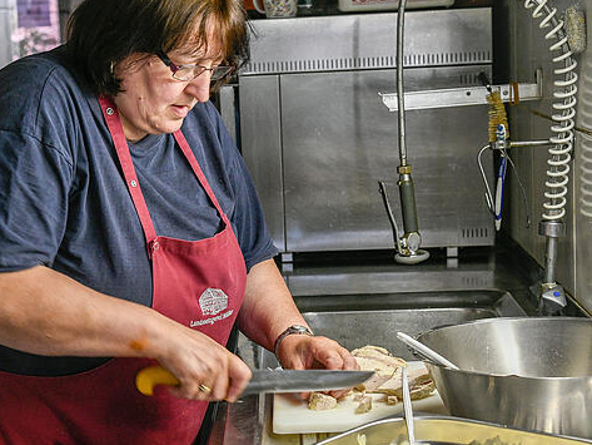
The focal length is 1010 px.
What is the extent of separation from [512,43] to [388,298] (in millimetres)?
709

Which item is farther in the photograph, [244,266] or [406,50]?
[406,50]

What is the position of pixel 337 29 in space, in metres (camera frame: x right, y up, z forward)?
(0.10, 0.45, 2.38)

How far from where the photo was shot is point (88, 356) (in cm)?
138

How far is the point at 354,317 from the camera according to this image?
2.11 metres

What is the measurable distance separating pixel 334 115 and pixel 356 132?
0.21ft

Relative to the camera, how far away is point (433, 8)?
2440mm

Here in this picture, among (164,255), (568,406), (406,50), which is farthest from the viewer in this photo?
(406,50)

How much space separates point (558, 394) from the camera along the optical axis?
1227 mm

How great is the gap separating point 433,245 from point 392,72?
424 millimetres

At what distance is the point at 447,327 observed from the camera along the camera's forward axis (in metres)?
1.45

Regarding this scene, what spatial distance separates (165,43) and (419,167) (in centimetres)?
120

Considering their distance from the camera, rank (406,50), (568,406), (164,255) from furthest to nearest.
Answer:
(406,50)
(164,255)
(568,406)

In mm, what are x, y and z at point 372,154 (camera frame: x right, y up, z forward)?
(183, 163, 2449)

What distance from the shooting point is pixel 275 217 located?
2.46 meters

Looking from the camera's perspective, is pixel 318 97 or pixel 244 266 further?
pixel 318 97

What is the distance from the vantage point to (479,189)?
2.43 meters

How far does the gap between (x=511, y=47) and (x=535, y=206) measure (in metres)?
0.43

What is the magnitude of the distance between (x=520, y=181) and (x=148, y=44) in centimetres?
115

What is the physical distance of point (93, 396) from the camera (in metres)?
1.47

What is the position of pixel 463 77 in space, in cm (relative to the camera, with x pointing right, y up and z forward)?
(39, 34, 237)

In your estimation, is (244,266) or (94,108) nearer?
(94,108)

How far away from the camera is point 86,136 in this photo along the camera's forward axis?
1.38m
